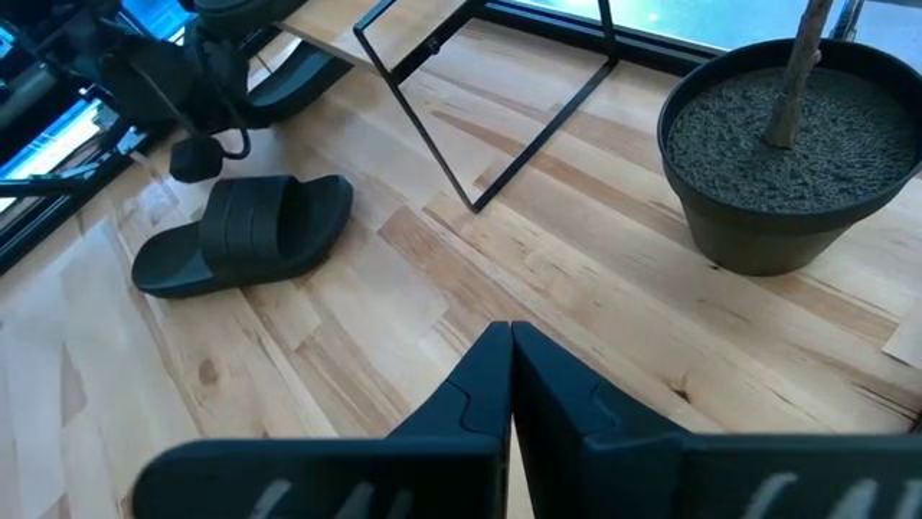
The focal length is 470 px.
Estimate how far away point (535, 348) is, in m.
0.089
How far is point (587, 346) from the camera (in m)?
0.319
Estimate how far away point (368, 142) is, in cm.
50.8
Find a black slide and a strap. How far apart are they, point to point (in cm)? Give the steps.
Black slide: pixel (267, 231), depth ~ 42.0 cm
Strap: pixel (238, 225), depth ~ 42.2 cm
Difference in the image plane ~ 2.8 cm
Depth difference = 42.2 - 42.0 = 0.2 cm
Total distance = sqrt(difference in the image plane**2 + depth difference**2) = sqrt(2.8**2 + 0.2**2) = 2.8 cm
